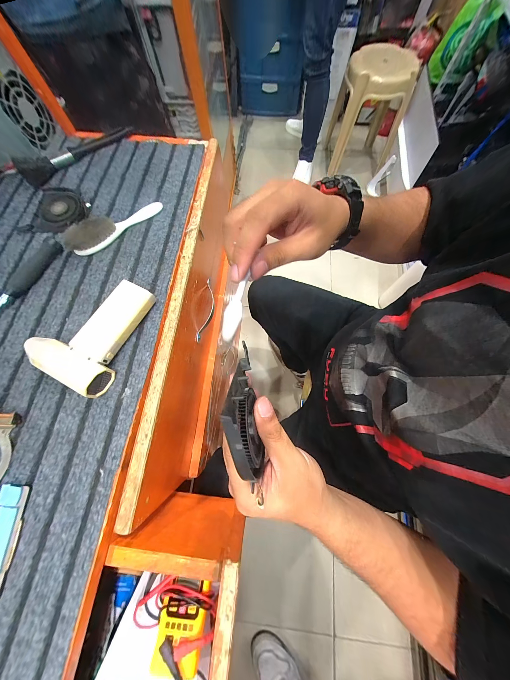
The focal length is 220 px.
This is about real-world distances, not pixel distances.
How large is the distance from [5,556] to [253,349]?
912 millimetres

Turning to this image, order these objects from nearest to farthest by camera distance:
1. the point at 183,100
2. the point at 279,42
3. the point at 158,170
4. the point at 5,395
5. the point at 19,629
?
the point at 19,629, the point at 5,395, the point at 158,170, the point at 183,100, the point at 279,42

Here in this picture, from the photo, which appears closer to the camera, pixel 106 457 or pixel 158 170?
pixel 106 457

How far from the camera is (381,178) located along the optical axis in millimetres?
1351

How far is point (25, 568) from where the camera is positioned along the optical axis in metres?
0.214

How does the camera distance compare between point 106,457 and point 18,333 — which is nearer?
point 106,457

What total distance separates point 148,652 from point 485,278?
55.6 centimetres

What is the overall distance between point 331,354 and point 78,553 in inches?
15.93

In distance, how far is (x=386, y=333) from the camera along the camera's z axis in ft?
0.936

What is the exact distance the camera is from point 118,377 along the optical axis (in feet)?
0.891

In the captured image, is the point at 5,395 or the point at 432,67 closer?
the point at 5,395

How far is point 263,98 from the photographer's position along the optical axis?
1.615m

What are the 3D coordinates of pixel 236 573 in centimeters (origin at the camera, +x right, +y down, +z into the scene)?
(-1.8, 22.8, 21.4)

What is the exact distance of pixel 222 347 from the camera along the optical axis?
604 mm

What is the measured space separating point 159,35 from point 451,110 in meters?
1.337

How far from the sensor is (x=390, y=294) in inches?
43.87

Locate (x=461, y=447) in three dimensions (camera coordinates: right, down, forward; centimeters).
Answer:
(16.9, 8.8, 18.0)

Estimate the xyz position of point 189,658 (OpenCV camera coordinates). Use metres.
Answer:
(-0.075, 0.364, 0.251)

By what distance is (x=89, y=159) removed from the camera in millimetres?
393

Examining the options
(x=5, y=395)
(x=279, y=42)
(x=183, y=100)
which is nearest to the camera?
(x=5, y=395)

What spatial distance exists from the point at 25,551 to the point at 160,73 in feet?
3.592

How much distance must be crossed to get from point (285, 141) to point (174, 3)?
1.339 m

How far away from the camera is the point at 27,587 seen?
0.211 m
